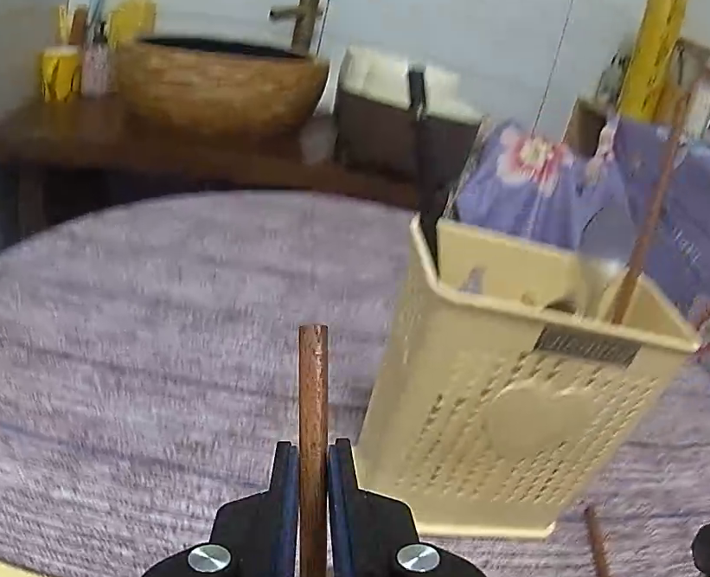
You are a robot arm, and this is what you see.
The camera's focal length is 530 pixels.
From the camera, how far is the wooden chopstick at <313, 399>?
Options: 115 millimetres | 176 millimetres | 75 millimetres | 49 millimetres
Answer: 115 millimetres
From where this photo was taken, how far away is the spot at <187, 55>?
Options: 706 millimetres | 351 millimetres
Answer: 706 millimetres
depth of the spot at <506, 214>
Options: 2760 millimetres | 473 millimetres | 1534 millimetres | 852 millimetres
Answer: 852 millimetres
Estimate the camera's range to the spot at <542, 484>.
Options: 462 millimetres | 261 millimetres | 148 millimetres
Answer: 261 millimetres
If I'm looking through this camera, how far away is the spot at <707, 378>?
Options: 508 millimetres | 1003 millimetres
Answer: 508 millimetres
